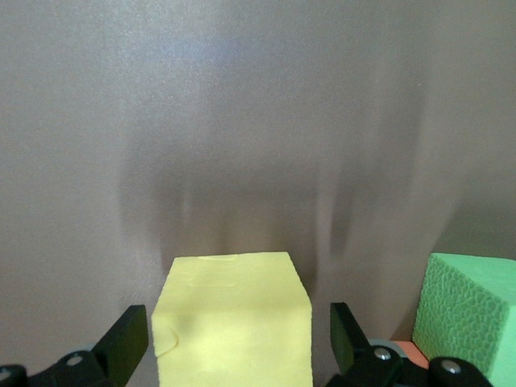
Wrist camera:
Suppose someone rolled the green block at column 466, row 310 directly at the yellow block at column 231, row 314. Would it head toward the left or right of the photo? left
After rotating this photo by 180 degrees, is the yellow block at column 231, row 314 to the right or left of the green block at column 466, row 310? right
